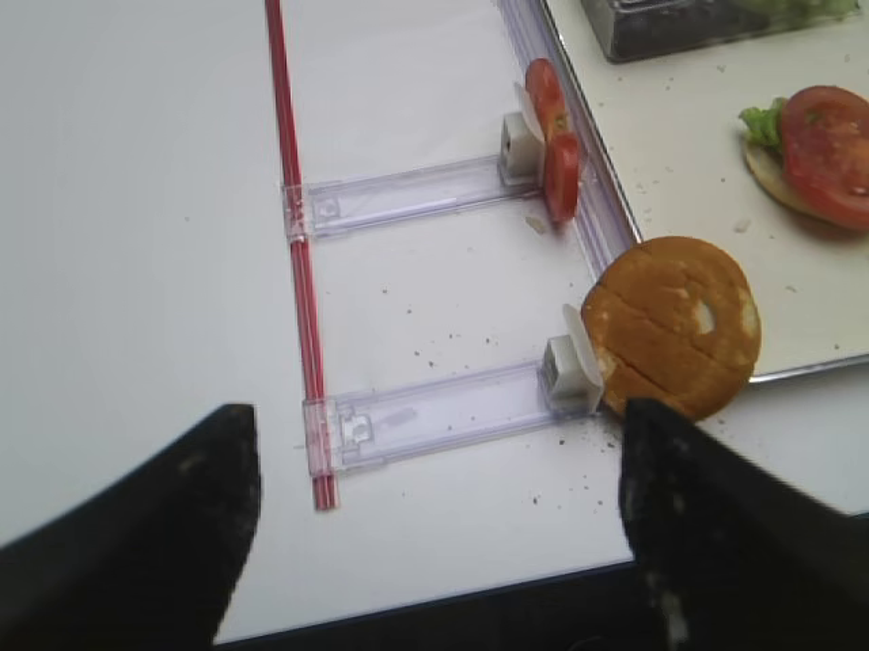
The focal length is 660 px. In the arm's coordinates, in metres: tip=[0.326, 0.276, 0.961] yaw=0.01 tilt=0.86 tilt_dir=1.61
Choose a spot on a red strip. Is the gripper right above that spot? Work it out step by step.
Red strip: at (300, 250)
Going straight down, the gripper lands at: (450, 568)
Gap right in the picture ~ -0.085 m
Gap up in the picture ~ 0.174 m
Picture right, in the arm's axes = (cos(yaw), sin(yaw)) = (cos(0.01), sin(0.01)) = (1.000, 0.010)
Picture up, in the arm's axes = (-sin(yaw), cos(yaw)) = (-0.010, 1.000)
Move = gap right * picture right + gap up * picture up = -0.085 * (1.000, 0.010) + 0.174 * (-0.010, 1.000) = (-0.087, 0.173) m
New position = tip + move = (0.326, 0.276) + (-0.087, 0.173) = (0.239, 0.449) m
Length of the move = sqrt((-0.087)**2 + 0.173**2) = 0.194 m
Lined up (within 0.02 m)? 0.194 >= 0.02, so no
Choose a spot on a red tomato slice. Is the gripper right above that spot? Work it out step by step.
Red tomato slice: at (824, 118)
Going straight down, the gripper lands at: (450, 568)
Gap right in the picture ~ 0.211 m
Gap up in the picture ~ 0.226 m
Picture right, in the arm's axes = (cos(yaw), sin(yaw)) = (cos(0.01), sin(0.01)) = (1.000, 0.010)
Picture up, in the arm's axes = (-sin(yaw), cos(yaw)) = (-0.010, 1.000)
Move = gap right * picture right + gap up * picture up = 0.211 * (1.000, 0.010) + 0.226 * (-0.010, 1.000) = (0.209, 0.228) m
New position = tip + move = (0.326, 0.276) + (0.209, 0.228) = (0.535, 0.504) m
Length of the move = sqrt(0.209**2 + 0.228**2) = 0.309 m
Lined up (within 0.02 m)? 0.309 >= 0.02, so no
